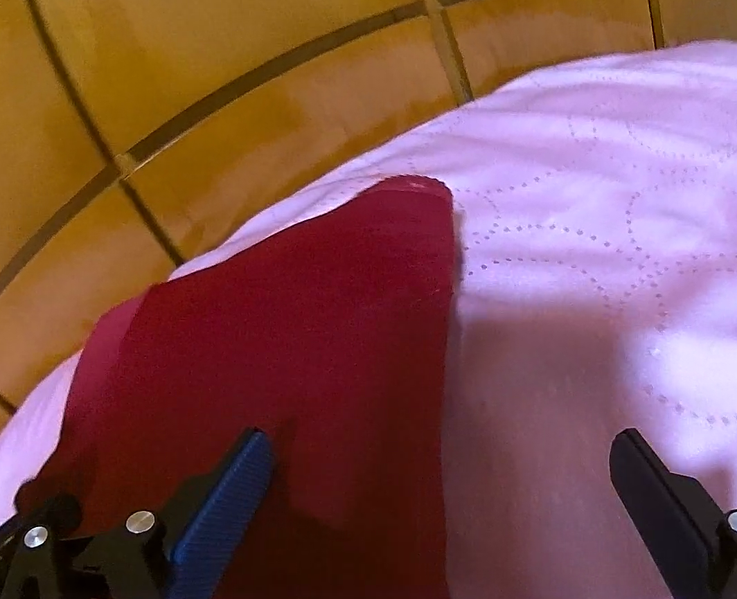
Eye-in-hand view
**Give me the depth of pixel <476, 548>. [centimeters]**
Depth: 12.4cm.

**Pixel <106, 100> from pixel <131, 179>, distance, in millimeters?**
Approximately 92mm.

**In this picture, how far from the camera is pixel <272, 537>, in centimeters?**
Roughly 11.7cm from the viewpoint.

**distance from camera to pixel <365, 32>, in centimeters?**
38.5cm, roughly.

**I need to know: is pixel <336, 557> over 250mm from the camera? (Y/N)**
N.

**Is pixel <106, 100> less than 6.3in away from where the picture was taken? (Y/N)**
N.

